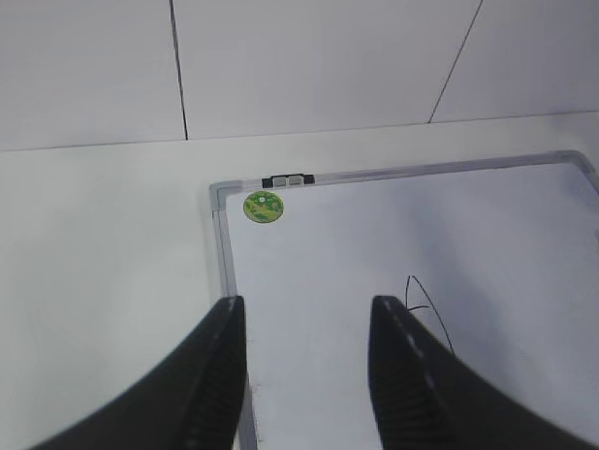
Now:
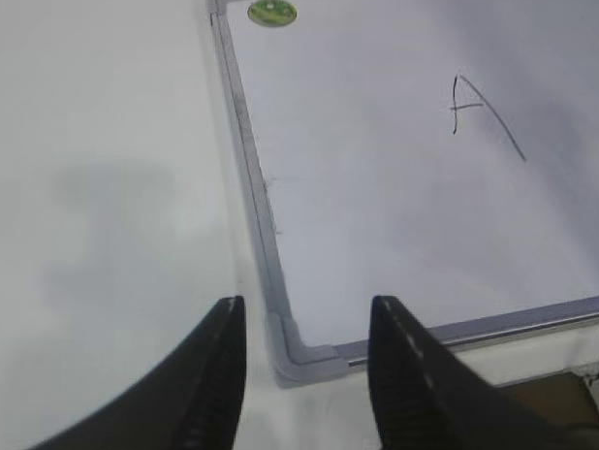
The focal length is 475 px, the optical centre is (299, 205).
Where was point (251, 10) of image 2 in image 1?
[246, 204]
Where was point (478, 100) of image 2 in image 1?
[425, 302]
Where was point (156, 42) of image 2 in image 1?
[167, 236]
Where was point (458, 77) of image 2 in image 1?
[411, 276]
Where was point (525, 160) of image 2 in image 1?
hidden
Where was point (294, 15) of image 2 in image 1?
[281, 209]
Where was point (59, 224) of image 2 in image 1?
hidden
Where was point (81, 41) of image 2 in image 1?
[105, 235]
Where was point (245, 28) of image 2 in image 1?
[241, 225]
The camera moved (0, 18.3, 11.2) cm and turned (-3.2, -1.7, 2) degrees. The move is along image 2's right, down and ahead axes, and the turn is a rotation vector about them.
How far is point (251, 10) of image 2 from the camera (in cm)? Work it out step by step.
In image 1: (246, 204)
Lens distortion: small
Corrected for the turn = (246, 204) rotated by (3.2, 1.7, -2) degrees = (260, 179)
Disparity in y = 179 - 10 = 169 px
Pixels from centre = 179 - 205 = -26 px
Depth = (focal length × move down - pixels from centre × move ahead) / disparity = (475 × 18.3 - (-26) × 11.2) / 169 = (8692.5 - (-291.2)) / 169 = 8983.7 / 169 = 53.2 cm
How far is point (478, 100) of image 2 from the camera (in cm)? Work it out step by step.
In image 1: (425, 302)
Lens distortion: small
Corrected for the turn = (425, 302) rotated by (3.2, 1.7, -2) degrees = (442, 271)
Disparity in y = 271 - 100 = 171 px
Pixels from centre = 271 - 205 = 66 px
Depth = (focal length × move down - pixels from centre × move ahead) / disparity = (475 × 18.3 - 66 × 11.2) / 171 = (8692.5 - 739.2) / 171 = 7953.3 / 171 = 46.5 cm
